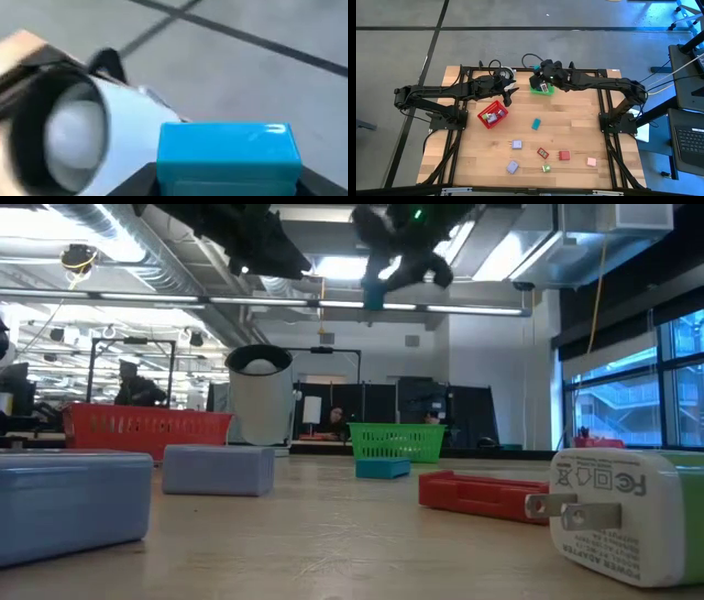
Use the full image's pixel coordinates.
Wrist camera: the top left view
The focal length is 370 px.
estimated depth of pixel [220, 170] (millimeters): 86
line length pixel [86, 109] to pixel [1, 87] (millimeters): 336
depth to pixel [337, 101] (millimeters): 1638
